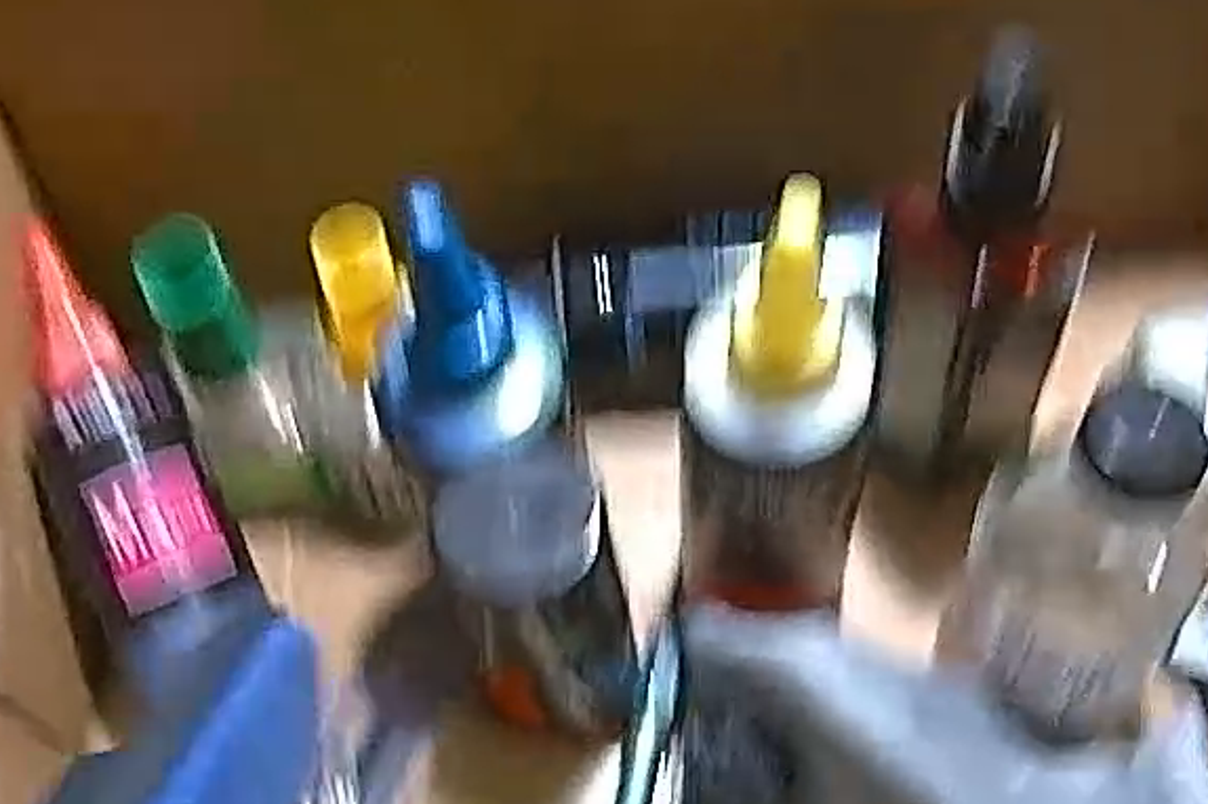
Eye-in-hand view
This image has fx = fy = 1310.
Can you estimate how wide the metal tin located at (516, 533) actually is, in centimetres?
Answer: 3.2 centimetres
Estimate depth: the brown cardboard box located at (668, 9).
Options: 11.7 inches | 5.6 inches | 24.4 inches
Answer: 11.7 inches
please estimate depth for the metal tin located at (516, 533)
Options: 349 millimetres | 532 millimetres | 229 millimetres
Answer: 229 millimetres
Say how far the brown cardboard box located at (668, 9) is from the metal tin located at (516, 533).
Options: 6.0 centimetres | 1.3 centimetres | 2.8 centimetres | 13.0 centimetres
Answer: 13.0 centimetres
